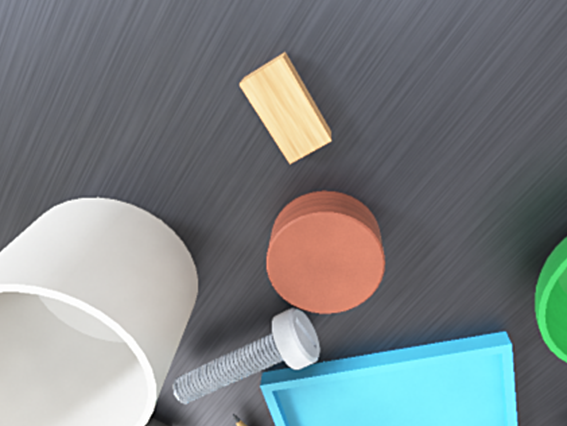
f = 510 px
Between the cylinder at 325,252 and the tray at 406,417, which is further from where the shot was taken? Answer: the tray
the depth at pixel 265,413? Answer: around 31.0 centimeters
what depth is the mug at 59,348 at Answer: around 27.1 centimeters
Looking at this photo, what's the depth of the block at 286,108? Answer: around 21.4 centimeters
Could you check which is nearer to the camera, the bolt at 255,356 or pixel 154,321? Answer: pixel 154,321
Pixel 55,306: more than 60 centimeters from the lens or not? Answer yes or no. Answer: no
